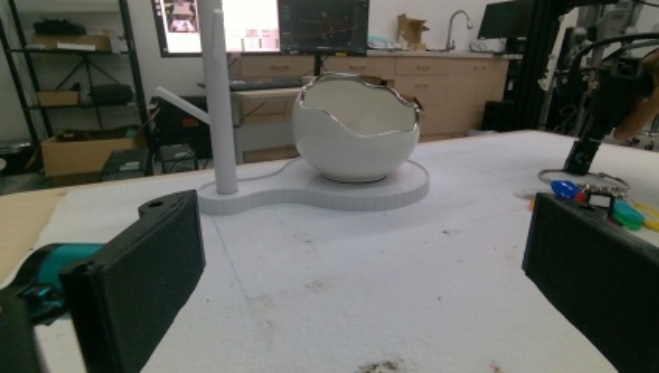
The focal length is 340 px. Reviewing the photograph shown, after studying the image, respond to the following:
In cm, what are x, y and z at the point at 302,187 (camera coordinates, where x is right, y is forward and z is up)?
(-2.8, 34.3, -0.1)

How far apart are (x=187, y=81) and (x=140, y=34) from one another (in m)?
0.452

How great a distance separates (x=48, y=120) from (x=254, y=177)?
297.7cm

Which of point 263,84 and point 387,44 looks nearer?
point 263,84

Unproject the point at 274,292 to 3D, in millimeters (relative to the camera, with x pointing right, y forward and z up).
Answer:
(-35, 211, -67)

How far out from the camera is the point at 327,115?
12.16 inches

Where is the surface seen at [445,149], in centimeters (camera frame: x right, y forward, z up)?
(18.6, 54.3, 5.9)

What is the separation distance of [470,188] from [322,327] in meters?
0.267

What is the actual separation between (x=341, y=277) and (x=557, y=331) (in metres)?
0.125

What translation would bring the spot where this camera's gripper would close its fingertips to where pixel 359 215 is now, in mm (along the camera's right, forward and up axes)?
(18, 201, -19)

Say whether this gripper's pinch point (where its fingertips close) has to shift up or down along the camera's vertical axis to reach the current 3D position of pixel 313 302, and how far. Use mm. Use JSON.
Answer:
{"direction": "down", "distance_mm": 63}

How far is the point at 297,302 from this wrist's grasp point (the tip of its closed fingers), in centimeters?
11.4

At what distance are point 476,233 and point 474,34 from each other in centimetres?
360.1

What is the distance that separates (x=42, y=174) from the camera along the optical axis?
2.257 m

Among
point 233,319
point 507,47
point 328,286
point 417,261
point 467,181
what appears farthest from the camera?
point 507,47

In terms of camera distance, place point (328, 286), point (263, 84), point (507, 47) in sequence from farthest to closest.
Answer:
point (507, 47) → point (263, 84) → point (328, 286)

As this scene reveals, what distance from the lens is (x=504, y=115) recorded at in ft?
9.853

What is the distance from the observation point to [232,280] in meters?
0.223

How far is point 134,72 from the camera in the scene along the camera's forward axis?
2.538m

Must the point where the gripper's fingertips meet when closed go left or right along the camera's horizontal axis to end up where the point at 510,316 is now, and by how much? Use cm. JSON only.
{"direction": "right", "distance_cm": 9.4}

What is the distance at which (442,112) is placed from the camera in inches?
127.31

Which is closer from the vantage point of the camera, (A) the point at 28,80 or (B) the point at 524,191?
(B) the point at 524,191

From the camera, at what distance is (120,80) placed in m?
2.676

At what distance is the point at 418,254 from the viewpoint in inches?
9.96

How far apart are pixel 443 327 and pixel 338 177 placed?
0.629 ft

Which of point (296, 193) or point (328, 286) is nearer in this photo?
point (328, 286)

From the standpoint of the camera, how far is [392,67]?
2.863m
